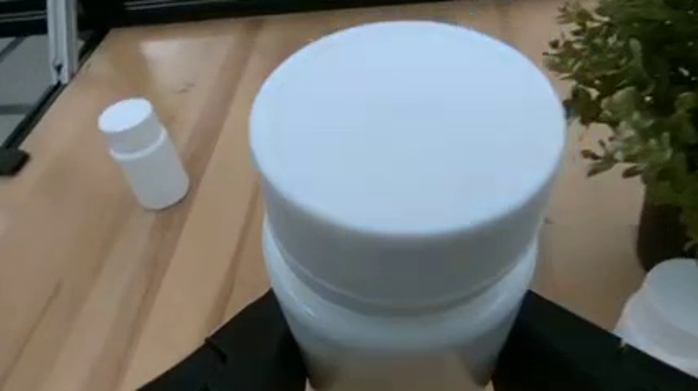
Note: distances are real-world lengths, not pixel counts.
pixel (33, 380) ↔ pixel (49, 198) distance: 16 centimetres
measured distance pixel (317, 362) to pixel (146, 244): 30 centimetres
which farther pixel (146, 244) vs pixel (556, 313): pixel (146, 244)
